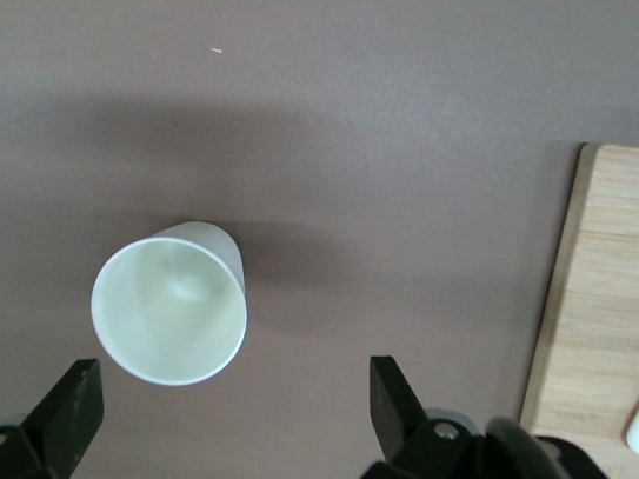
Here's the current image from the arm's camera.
### How much space is there between your fingertips and the cup at (170, 305), in cm? No need to be exact.
13

